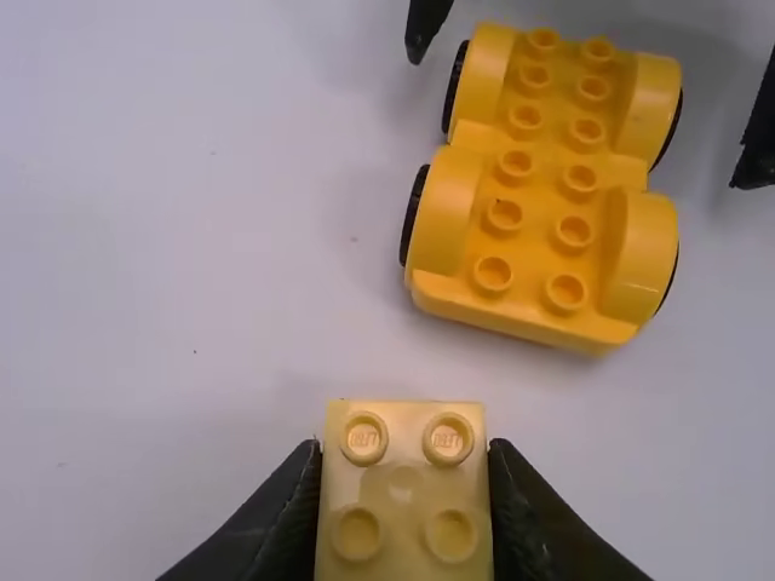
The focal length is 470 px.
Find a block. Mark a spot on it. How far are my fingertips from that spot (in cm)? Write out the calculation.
Where the fingertips would meet: at (400, 466), depth ≈ 9.5 cm
Block: at (405, 489), depth ≈ 8.8 cm
Forward = object depth - fingertip depth = 8.8 - 9.5 = -0.7 cm
Right of the fingertips ≈ 0.1 cm
Down from the fingertips ≈ 0.2 cm
Total distance = √(forward² + right² + down²) = √((-0.7)² + 0.1² + 0.2²) = 0.7 cm
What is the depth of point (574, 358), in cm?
12.1
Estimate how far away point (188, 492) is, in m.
0.11
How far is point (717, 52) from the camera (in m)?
0.17
